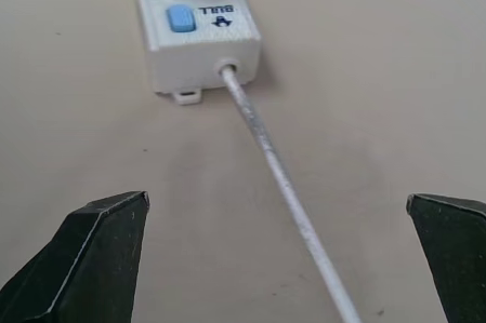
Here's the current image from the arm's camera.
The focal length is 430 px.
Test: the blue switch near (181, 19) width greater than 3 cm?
No
